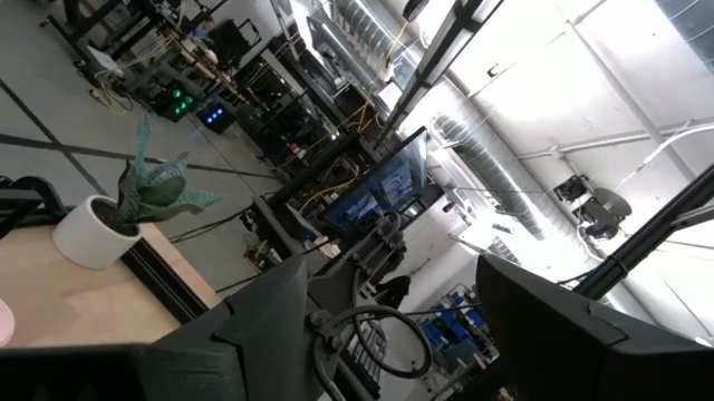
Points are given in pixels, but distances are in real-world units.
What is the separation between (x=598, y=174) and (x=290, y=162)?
3692mm

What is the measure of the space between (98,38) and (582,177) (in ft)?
16.382

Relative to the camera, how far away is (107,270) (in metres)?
0.583

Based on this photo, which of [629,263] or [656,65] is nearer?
[629,263]

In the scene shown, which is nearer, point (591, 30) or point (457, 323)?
point (591, 30)

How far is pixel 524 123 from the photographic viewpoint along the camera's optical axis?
3.687 meters

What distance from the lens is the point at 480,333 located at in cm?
479.6

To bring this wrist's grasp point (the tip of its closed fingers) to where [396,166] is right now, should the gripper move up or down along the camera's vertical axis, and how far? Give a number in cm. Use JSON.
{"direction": "up", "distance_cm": 14.2}

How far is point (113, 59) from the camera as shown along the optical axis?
3675mm

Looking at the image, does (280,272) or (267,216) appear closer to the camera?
(280,272)

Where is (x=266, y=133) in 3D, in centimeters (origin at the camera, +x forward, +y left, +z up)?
(507.9, 131.6, 100.1)

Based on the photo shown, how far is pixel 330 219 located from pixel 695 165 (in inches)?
106.77

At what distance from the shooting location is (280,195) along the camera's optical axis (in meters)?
1.200

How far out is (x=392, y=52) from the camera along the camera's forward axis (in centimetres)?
414.8

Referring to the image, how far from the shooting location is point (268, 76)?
4.949 meters

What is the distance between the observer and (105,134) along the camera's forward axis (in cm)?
294.0

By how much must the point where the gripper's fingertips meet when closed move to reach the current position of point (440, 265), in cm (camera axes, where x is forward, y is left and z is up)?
(485.0, -109.0, -82.4)

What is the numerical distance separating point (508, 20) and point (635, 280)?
9.778ft

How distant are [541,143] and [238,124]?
12.878 feet

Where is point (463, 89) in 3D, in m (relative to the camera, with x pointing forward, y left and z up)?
(4.115, -1.183, 1.309)

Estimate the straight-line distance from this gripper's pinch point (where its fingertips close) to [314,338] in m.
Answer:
0.171

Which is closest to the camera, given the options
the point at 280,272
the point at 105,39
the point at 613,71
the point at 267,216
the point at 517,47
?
the point at 280,272

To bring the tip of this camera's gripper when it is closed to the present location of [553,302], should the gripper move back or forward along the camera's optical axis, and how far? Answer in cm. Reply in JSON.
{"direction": "back", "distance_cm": 3.6}

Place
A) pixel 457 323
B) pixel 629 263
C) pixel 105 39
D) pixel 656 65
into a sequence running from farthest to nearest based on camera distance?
pixel 457 323
pixel 105 39
pixel 656 65
pixel 629 263

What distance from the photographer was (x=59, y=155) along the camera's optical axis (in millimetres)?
2299

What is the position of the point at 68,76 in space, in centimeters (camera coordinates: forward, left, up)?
(313.4, 254.9, 112.2)

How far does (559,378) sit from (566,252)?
461.1cm
